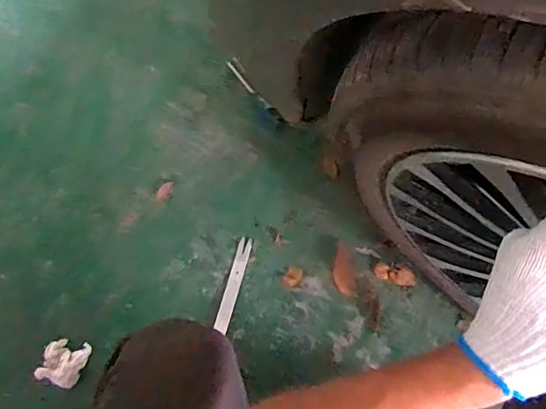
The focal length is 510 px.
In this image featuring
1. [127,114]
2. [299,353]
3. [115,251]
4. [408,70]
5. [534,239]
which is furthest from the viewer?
[127,114]

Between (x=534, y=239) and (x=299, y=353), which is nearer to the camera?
(x=534, y=239)

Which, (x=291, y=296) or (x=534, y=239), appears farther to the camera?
(x=291, y=296)

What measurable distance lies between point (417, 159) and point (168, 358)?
0.301 meters

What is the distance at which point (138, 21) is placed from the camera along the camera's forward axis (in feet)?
3.276

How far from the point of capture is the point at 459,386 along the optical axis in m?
0.325

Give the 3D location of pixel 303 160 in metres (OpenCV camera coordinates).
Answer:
(0.056, -0.078, 0.899)

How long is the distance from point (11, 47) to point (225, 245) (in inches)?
24.52

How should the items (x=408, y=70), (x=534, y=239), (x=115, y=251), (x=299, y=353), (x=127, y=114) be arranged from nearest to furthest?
(x=534, y=239), (x=408, y=70), (x=299, y=353), (x=115, y=251), (x=127, y=114)

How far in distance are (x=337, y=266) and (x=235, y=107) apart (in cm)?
33.4

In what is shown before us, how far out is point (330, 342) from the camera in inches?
33.20

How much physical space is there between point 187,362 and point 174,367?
12 millimetres

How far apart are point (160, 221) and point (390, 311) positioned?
0.433 m

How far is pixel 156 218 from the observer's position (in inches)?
36.95

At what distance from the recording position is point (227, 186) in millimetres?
942

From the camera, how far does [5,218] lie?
3.167 feet

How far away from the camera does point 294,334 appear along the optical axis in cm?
85.2

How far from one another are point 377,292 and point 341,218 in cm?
13.7

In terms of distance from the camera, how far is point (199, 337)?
492 mm

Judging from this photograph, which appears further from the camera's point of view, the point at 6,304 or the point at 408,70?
the point at 6,304

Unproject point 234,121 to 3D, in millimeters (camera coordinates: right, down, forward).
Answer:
(-69, -152, 922)

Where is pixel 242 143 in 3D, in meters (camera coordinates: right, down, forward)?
(-0.055, -0.113, 0.930)

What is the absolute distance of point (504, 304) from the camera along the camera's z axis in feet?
1.024
